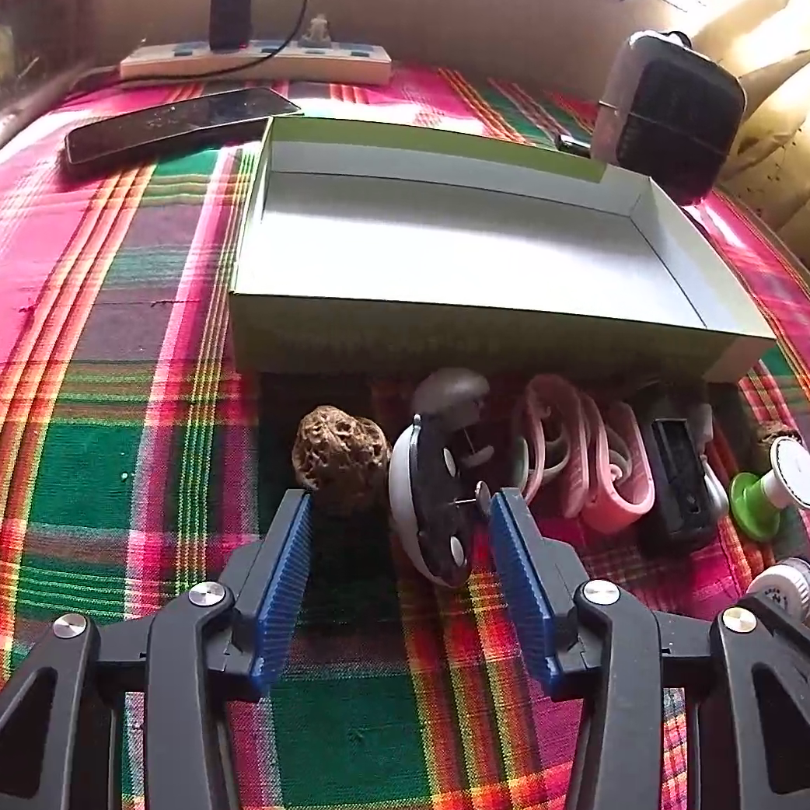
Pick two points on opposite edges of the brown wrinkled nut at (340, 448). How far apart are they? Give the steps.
Actual size ≈ 3.0 cm
Edges: (335, 515), (344, 411)
Apparent size = sqrt((344 - 335)^2 + (515 - 411)^2) = 104 px
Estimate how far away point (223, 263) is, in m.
0.192
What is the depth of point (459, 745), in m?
0.097
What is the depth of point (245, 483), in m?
0.135
